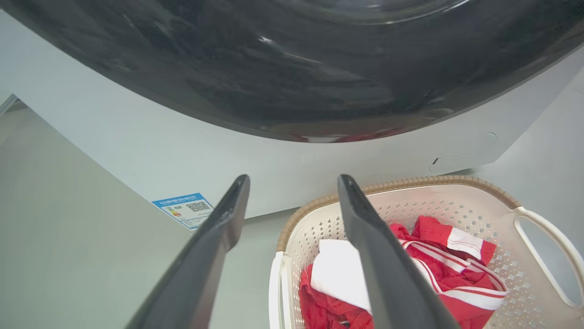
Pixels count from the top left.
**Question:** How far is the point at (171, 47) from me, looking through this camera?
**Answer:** 13.0 cm

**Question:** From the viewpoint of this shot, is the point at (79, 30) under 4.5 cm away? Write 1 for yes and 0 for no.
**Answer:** 0

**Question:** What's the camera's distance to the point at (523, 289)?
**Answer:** 22.5 cm

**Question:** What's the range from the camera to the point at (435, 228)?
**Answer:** 29.6 cm

